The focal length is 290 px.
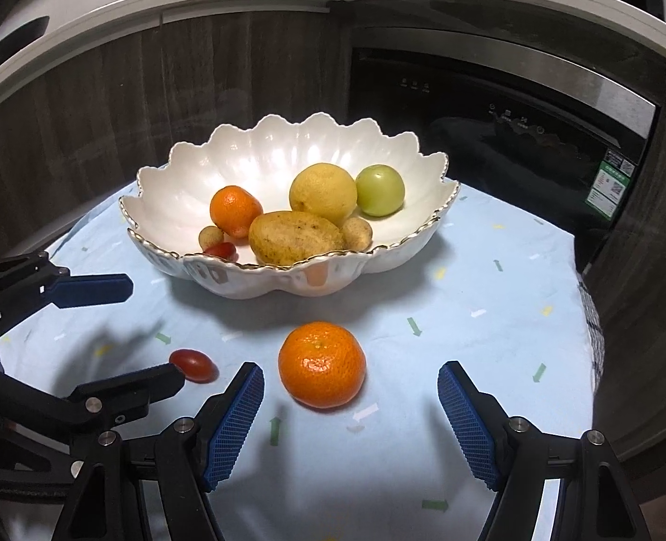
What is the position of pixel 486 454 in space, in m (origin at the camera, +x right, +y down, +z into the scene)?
(0.043, 0.052, 0.062)

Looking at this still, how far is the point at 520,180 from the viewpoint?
1.146ft

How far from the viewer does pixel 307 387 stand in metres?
0.129

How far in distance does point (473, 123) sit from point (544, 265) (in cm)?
27.3

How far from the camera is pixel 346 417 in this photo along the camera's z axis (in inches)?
5.47

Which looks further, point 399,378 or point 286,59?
point 286,59

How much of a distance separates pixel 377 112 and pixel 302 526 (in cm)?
64.3

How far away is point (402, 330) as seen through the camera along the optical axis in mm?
182

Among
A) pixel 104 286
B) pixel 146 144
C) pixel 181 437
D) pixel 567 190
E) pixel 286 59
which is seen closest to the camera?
pixel 181 437

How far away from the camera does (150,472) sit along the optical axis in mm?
58

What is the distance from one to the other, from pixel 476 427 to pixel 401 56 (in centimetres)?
57.3

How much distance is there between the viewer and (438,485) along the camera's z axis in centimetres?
10.6

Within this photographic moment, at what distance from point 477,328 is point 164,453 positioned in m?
0.190

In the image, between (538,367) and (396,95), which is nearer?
(538,367)

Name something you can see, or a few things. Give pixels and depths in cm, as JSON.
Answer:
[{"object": "red cherry tomato", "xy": [193, 365], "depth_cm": 14.8}, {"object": "loose tangerine", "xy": [321, 364], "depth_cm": 13.0}, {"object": "white scalloped bowl", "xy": [394, 255], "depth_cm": 16.3}, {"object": "small round table", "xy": [512, 321], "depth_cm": 18.1}]

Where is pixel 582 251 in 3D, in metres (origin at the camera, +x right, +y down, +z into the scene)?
(0.341, -0.032, 0.293)

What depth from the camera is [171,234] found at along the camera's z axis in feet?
0.732

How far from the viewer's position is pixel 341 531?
0.092 meters
